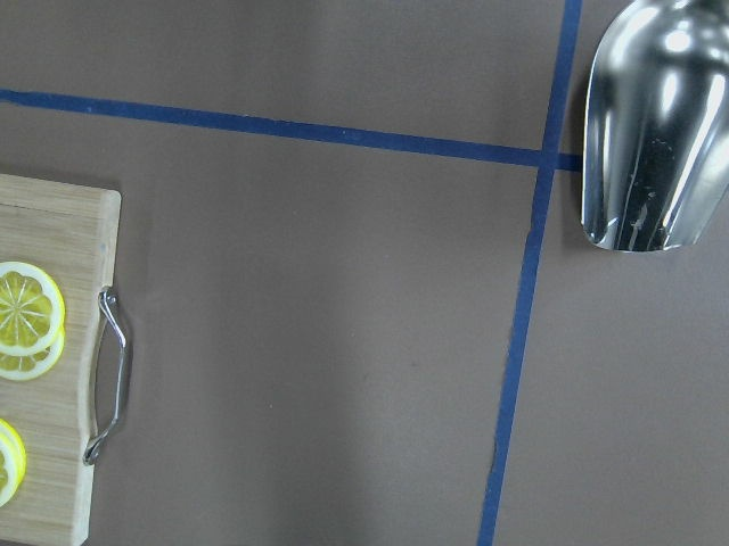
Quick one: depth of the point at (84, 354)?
About 335 mm
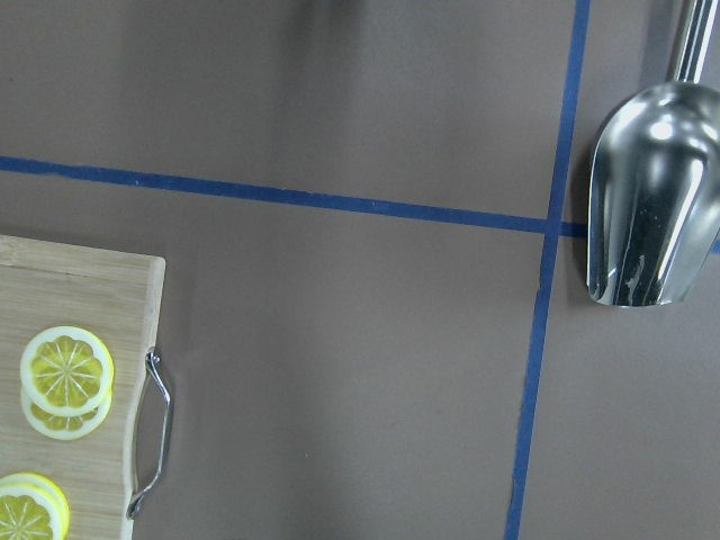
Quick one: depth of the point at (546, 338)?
About 366 mm
